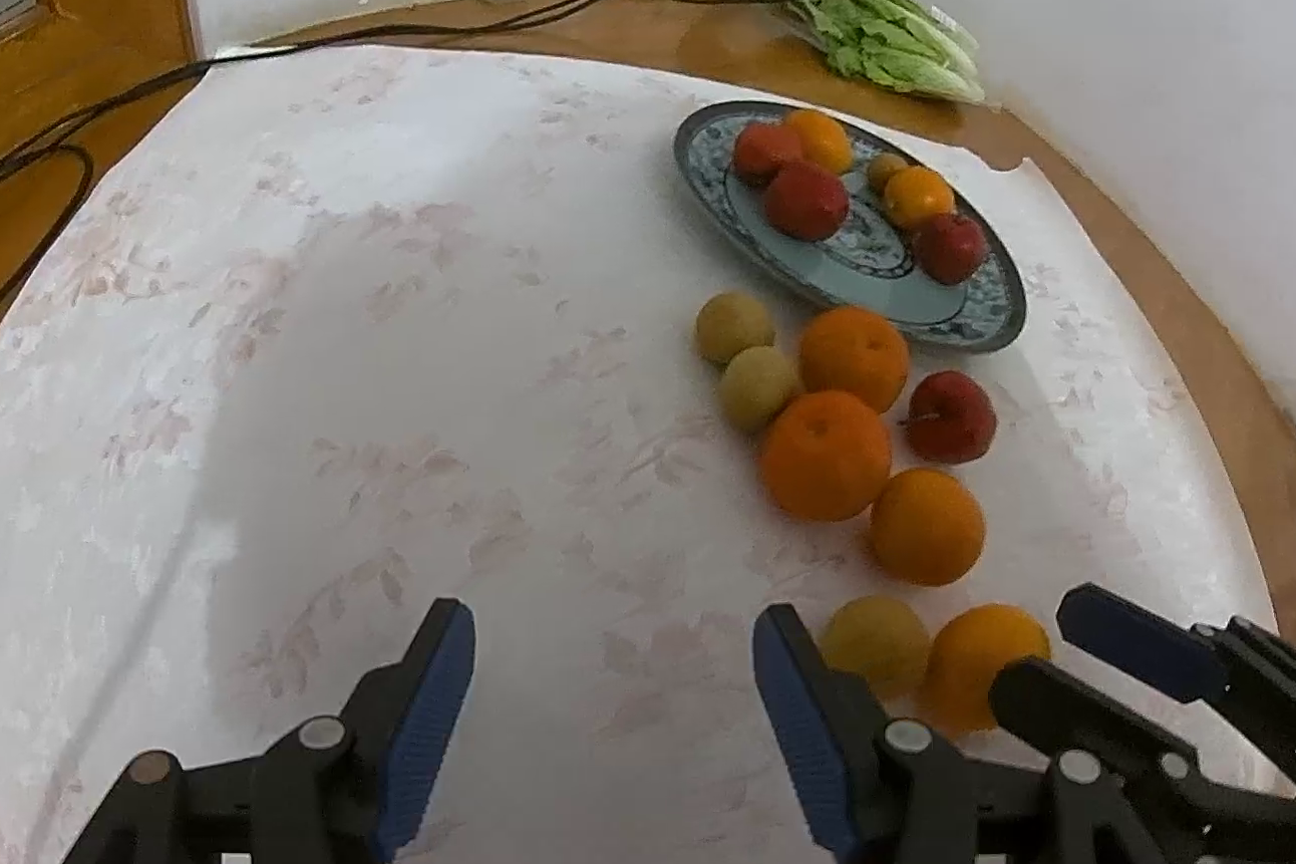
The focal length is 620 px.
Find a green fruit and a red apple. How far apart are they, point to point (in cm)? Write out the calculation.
Green fruit: pixel (760, 383), depth ≈ 16.6 cm
Red apple: pixel (949, 243), depth ≈ 22.7 cm
Offset in the image plane ≈ 12.8 cm
Depth offset = 22.7 − 16.6 = 6.1 cm
Distance = √(offset in the image plane² + depth offset²) = √(12.8² + 6.1²) = 14.2 cm
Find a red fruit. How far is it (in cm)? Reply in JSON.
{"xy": [804, 203], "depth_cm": 21.6}
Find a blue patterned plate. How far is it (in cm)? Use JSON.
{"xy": [866, 266], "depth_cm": 23.7}
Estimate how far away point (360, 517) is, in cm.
14.4
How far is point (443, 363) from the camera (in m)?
0.17
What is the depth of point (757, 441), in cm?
17.9
